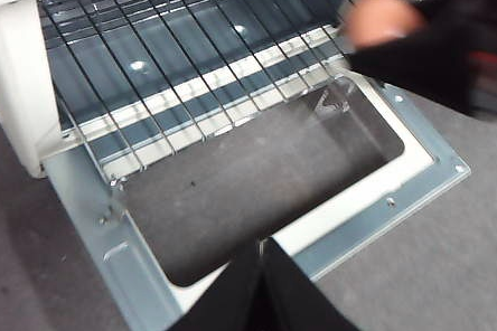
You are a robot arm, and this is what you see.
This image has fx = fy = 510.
the rack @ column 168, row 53 lateral side vs the fingertips: Left
forward distance from fingertips along the gripper's pointing direction to the rack: 0.321 metres
